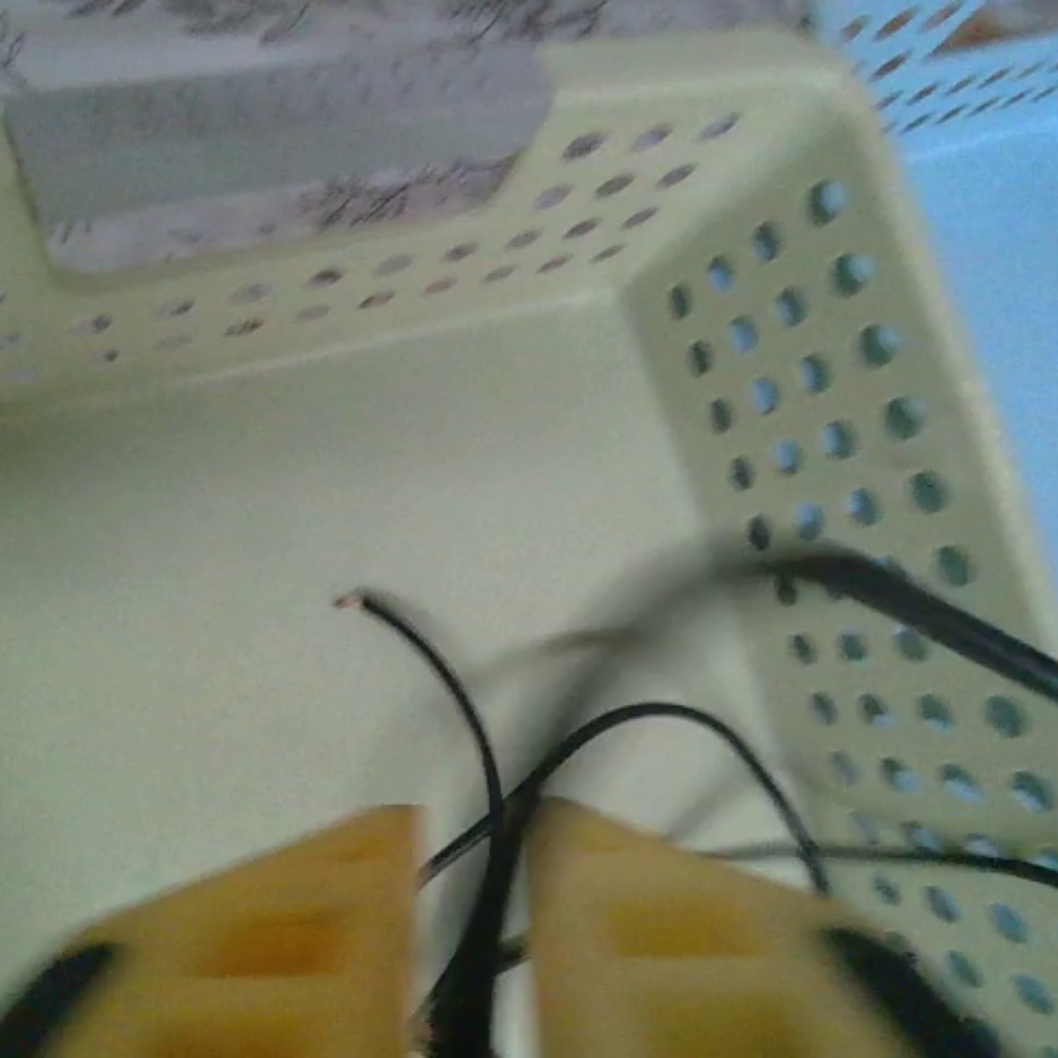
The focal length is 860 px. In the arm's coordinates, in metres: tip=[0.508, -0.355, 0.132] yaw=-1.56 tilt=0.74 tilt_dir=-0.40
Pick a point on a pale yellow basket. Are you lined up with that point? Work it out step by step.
Pale yellow basket: at (58, 677)
Going straight down, the gripper lands at: (313, 785)
Error right in the image ~ -0.053 m
Error up in the image ~ 0.023 m
Image right, in the arm's axes = (cos(yaw), sin(yaw)) = (cos(-1.56), sin(-1.56)) = (0.011, -1.000)
Image up, in the arm's axes = (-sin(yaw), cos(yaw)) = (1.000, 0.011)
Move = error right * image right + error up * image up = -0.053 * (0.011, -1.000) + 0.023 * (1.000, 0.011) = (0.022, 0.053) m
New position = tip + move = (0.508, -0.355) + (0.022, 0.053) = (0.530, -0.302) m
Length of the move = sqrt(0.022**2 + 0.053**2) = 0.057 m
Lined up (within 0.02 m)? 0.057 >= 0.02, so no
